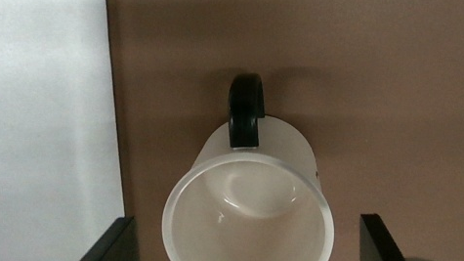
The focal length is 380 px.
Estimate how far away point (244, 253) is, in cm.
25.9
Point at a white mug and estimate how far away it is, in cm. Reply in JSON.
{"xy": [247, 221], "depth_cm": 29.0}
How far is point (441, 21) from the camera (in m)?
0.259
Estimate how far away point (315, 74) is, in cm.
27.1
